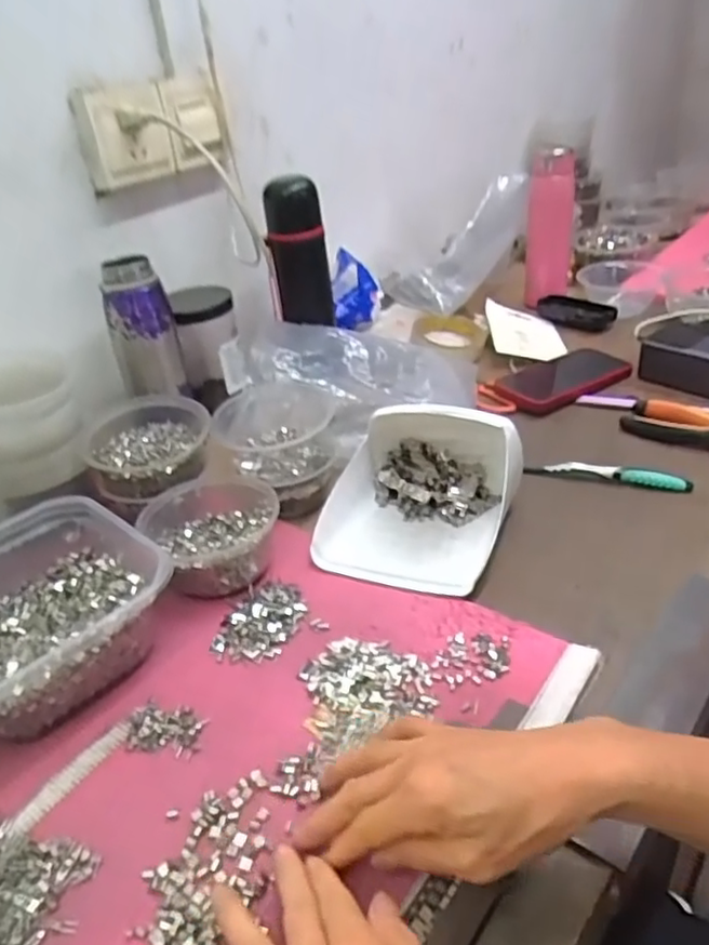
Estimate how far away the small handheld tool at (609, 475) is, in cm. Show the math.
Opposite edges: (525, 468), (693, 489)
True span across the view ≈ 16.1 cm
Span in the image = √((693 - 525)² + (489 - 468)²) = 169 px
Focal length ≈ 700 px
Depth = focal length · true span / span in the image = 700 · 16.1 / 169 = 66.7 cm
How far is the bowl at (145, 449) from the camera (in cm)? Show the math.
Opposite edges: (83, 449), (205, 449)
True span across the view ≈ 11.6 cm
Span in the image = 205 - 83 = 122 px
Depth = focal length · true span / span in the image = 700 · 11.6 / 122 = 66.6 cm
